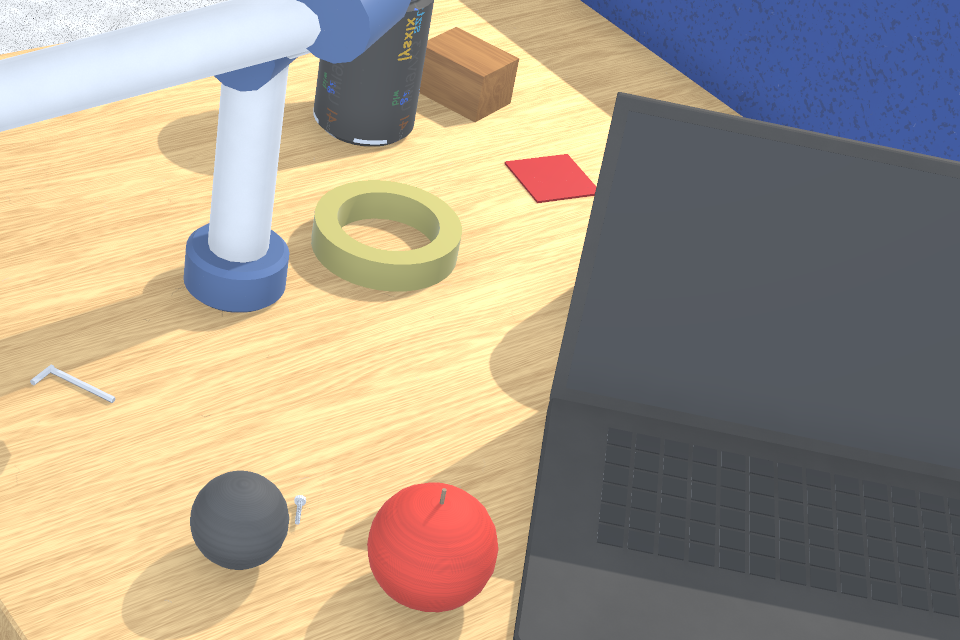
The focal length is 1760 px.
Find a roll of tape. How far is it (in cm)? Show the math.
Position in the image: (381, 262)
Opposite edges: (313, 223), (458, 247)
Span in the image = sqrt((458 - 313)^2 + (247 - 223)^2) = 147 px
True span: about 10.7 cm
Distance from the camera = focal length * true span / span in the image = 1760 * 10.7 / 147 = 128.1 cm
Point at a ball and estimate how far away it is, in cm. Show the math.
Position in the image: (239, 520)
Opposite edges: (190, 520), (288, 520)
Span in the image = 288 - 190 = 98 px
True span: about 5.5 cm
Distance from the camera = focal length * true span / span in the image = 1760 * 5.5 / 98 = 98.8 cm
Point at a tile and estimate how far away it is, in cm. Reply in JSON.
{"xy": [552, 178], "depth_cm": 142.3}
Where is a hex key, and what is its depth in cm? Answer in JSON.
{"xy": [72, 381], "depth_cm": 112.9}
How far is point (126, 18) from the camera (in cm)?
298.2
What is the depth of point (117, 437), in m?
1.097
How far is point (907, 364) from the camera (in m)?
1.152
